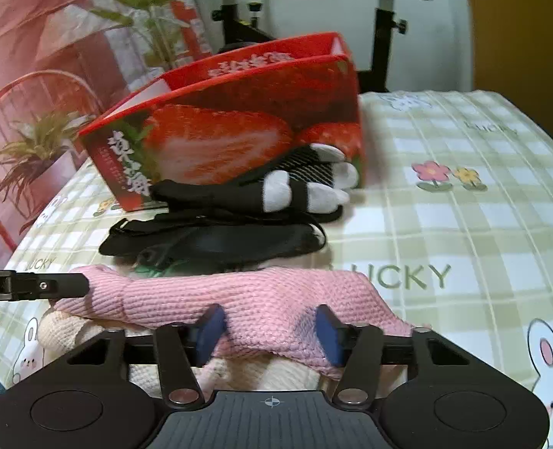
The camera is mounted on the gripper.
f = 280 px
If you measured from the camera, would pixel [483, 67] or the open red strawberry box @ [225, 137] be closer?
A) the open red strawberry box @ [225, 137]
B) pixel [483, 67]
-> A
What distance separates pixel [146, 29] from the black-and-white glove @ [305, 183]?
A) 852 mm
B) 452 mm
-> A
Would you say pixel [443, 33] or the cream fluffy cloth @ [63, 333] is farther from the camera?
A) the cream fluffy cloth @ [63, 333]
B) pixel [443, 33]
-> B
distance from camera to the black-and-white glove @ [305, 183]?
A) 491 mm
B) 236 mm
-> B
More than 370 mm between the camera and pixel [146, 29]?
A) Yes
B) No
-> A
